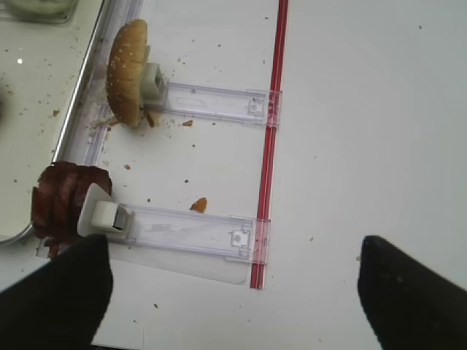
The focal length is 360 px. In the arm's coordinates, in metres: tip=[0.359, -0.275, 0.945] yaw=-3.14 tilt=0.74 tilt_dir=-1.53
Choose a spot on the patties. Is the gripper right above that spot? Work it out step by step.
Patties: at (62, 197)
Where the gripper would land: (240, 285)
Error right in the image ≈ -0.127 m
Error up in the image ≈ 0.056 m
Image right, in the arm's axes = (cos(yaw), sin(yaw)) = (cos(-3.14), sin(-3.14)) = (-1.000, -0.002)
Image up, in the arm's axes = (-sin(yaw), cos(yaw)) = (0.002, -1.000)
Move = error right · image right + error up · image up = -0.127 · (-1.000, -0.002) + 0.056 · (0.002, -1.000) = (0.127, -0.056) m
Goal = tip + move = (0.359, -0.275) + (0.127, -0.056) = (0.486, -0.331) m
Length of the move = √(0.127² + (-0.056)²) = 0.139 m
Lined up (within 0.02 m)? 0.139 ≥ 0.02, so no
